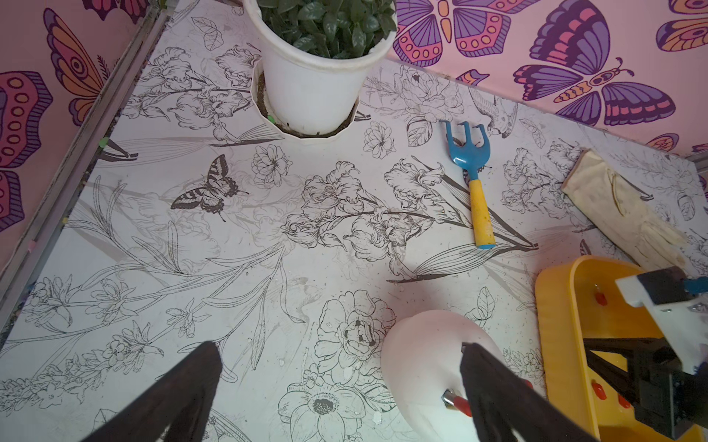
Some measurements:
How far is the white dome @ x=422, y=352 laterally from where the fingertips are (inches)? No need to be exact. Positive means right.
3
At what distance from the camera does the white dome @ x=422, y=352 appear (inches)? No need to be exact.
9
